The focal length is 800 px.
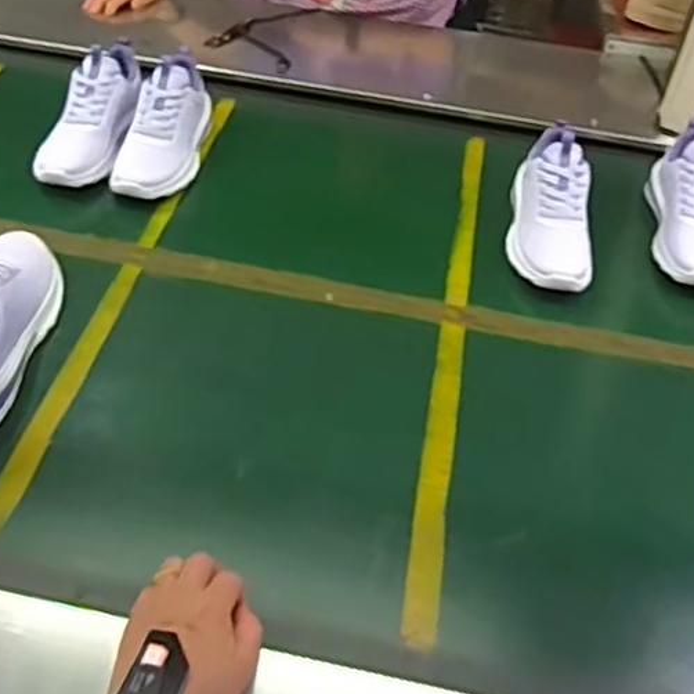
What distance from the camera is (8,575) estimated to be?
0.64 metres

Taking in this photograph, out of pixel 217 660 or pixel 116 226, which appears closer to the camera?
pixel 217 660

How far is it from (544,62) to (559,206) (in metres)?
0.66

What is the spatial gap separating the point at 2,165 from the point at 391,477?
29.20 inches

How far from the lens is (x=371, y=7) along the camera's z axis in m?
1.41

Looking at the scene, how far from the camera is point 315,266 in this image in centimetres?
147.7

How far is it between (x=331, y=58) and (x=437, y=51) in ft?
0.67

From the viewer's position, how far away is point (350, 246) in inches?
58.00

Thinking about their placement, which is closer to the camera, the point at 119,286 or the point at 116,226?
the point at 119,286

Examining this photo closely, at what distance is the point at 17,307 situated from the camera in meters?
0.73

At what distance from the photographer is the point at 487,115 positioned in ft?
3.68

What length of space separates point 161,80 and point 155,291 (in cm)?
28.0

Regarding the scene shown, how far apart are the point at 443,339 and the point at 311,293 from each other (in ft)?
0.48

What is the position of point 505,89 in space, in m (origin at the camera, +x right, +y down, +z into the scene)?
(0.304, -0.500, 1.480)

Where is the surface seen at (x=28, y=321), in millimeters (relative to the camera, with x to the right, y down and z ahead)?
(-293, -29, 753)

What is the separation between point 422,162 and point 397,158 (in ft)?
0.15

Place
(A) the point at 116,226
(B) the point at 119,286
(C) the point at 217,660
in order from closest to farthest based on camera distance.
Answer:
(C) the point at 217,660 → (B) the point at 119,286 → (A) the point at 116,226

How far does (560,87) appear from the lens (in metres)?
1.43

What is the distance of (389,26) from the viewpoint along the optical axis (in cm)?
141.2

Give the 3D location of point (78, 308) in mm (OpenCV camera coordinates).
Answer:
(-269, -44, 817)

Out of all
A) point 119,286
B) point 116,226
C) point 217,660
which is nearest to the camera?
point 217,660

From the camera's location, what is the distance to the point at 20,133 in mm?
1127
